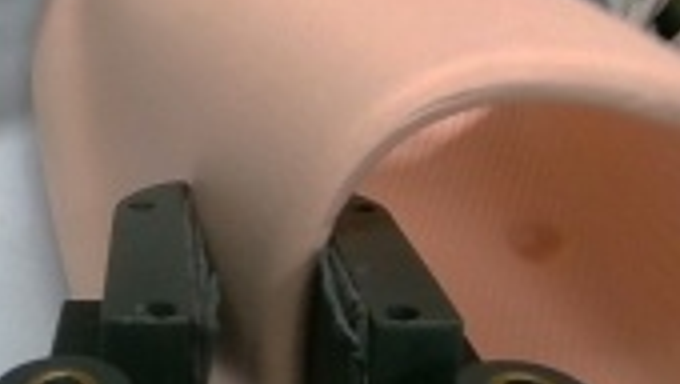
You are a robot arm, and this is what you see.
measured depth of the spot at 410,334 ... 8.1 cm
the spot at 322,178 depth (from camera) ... 9.7 cm
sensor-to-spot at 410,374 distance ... 8.1 cm
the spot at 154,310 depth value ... 8.1 cm
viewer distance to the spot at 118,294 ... 8.3 cm
